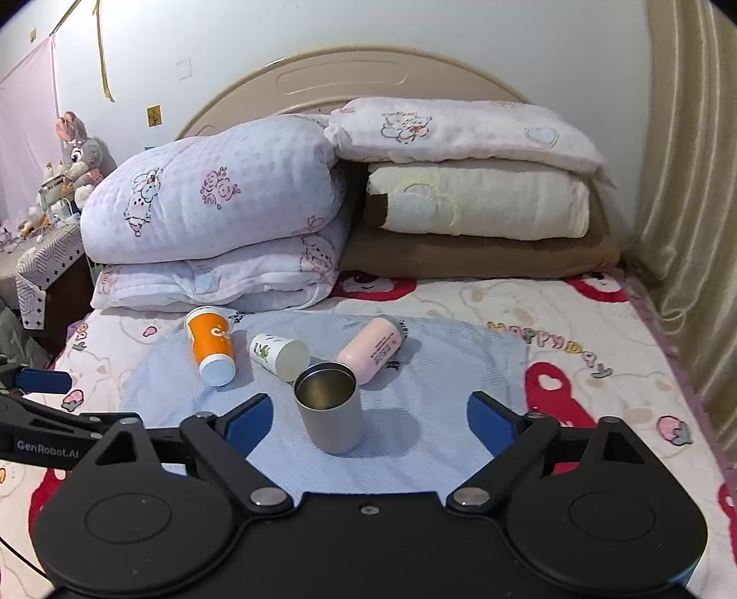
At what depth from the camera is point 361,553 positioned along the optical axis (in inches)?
1.70

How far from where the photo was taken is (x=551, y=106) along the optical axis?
837mm

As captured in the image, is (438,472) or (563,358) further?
(563,358)

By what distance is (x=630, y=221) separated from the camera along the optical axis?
1.02m

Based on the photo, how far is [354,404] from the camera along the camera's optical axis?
0.38m

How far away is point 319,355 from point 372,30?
0.97 meters

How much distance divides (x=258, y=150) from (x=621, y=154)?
1192 mm

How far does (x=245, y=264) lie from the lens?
0.65 metres

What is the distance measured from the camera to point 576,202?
1.951ft

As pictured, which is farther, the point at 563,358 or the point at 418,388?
the point at 563,358

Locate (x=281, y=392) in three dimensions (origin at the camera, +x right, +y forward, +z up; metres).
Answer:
(-0.135, 0.514, -0.110)

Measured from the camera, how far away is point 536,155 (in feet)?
1.89

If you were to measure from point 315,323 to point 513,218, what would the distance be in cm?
44.8

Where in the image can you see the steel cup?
(330, 408)

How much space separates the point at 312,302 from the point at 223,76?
0.94m

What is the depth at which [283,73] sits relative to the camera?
841 mm

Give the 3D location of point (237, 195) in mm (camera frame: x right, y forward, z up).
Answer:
(-232, 551, 223)

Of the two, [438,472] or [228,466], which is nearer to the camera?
[228,466]
